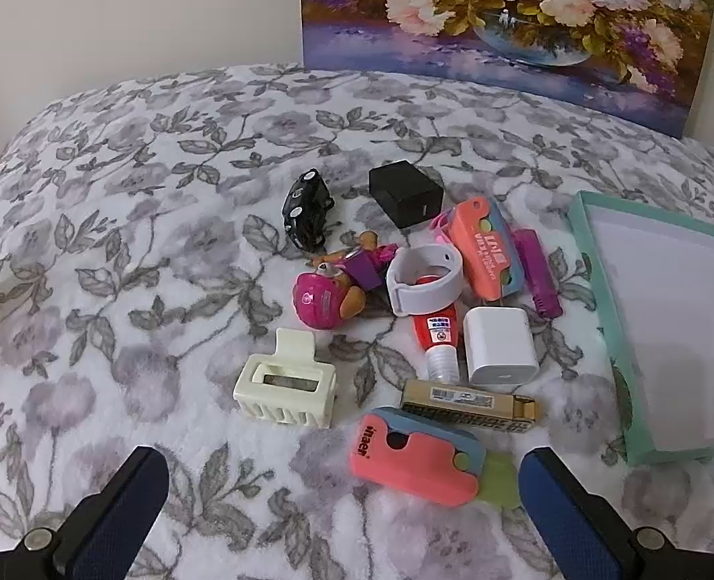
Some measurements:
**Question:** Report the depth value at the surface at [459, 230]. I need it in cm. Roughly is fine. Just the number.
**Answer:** 27

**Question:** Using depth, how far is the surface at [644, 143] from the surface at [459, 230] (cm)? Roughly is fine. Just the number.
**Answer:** 42

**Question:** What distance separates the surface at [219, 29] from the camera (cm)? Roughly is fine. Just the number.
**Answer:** 51

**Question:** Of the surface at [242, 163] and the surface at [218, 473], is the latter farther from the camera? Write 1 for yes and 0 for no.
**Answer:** 0

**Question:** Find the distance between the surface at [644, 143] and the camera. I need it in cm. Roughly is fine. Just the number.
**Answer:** 46

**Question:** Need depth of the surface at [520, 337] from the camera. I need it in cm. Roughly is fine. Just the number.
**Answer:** 24

